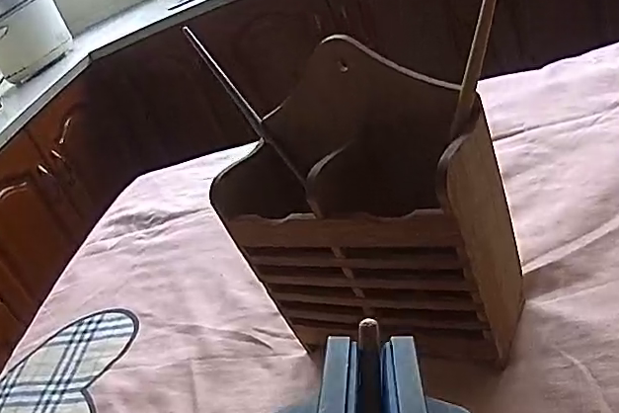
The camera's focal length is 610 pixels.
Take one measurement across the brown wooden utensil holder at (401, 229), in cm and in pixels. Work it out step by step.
Physical size ≈ 14.2 cm
Edges: (360, 320), (384, 59)
Size in pixels = √((384 - 360)² + (320 - 59)²) = 262 px
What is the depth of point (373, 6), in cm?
148.4
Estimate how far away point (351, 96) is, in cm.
32.1
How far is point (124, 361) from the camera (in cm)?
43.3
